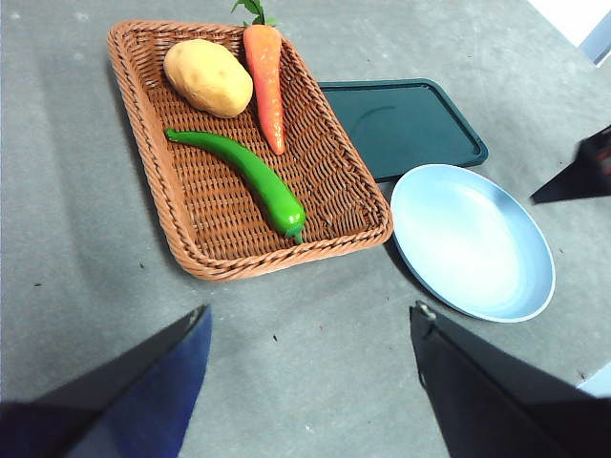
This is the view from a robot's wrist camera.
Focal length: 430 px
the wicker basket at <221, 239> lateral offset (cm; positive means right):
-7.9
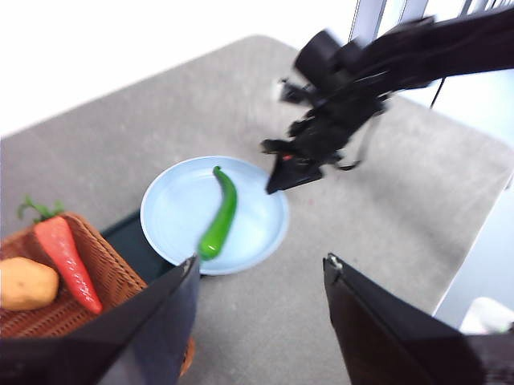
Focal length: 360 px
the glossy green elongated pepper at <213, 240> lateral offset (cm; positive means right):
-7.4
